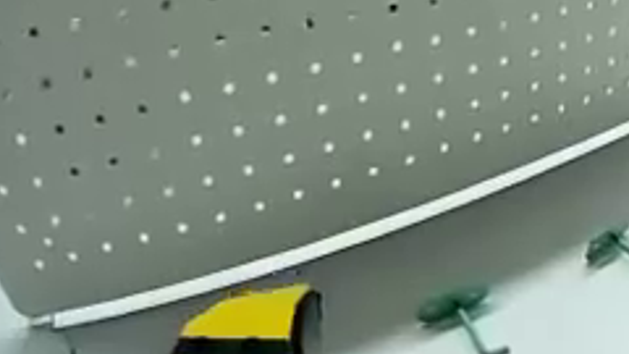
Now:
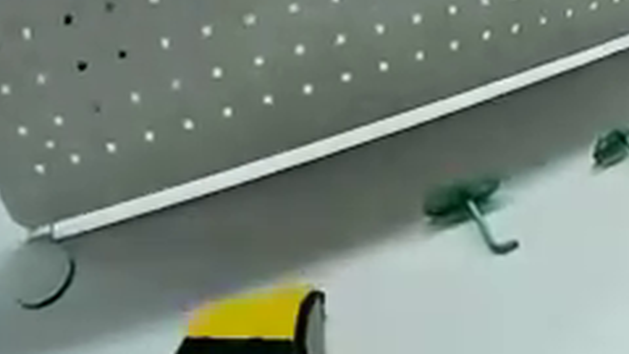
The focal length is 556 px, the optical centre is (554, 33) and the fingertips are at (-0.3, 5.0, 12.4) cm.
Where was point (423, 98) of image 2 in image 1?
[416, 199]
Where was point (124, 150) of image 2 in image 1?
[120, 250]
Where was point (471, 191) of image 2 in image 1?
[461, 299]
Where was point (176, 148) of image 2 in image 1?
[171, 249]
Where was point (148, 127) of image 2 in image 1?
[142, 229]
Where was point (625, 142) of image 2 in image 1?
[617, 242]
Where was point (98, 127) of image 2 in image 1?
[94, 227]
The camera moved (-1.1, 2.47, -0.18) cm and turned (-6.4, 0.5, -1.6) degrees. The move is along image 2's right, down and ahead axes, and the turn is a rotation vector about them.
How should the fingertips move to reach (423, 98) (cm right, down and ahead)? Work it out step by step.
Same point in image 1: (416, 199)
Lens distortion: too large to triangulate
Depth ≈ 36.9 cm
Right of the camera ≈ -8.9 cm
Down from the camera ≈ 4.4 cm
From the fingertips = (right, down, depth) - fingertips = (-8.9, 4.4, 36.9) - (-0.3, 5.0, 12.4) = (-8.6, -0.6, 24.5) cm
Between the fingers? no
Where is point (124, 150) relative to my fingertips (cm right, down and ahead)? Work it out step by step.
Same point in image 1: (120, 250)
Lens distortion: too large to triangulate
Depth ≈ 23.9 cm
Right of the camera ≈ -24.3 cm
Down from the camera ≈ 6.6 cm
From the fingertips = (right, down, depth) - fingertips = (-24.3, 6.6, 23.9) - (-0.3, 5.0, 12.4) = (-24.0, 1.6, 11.5) cm
Between the fingers? no
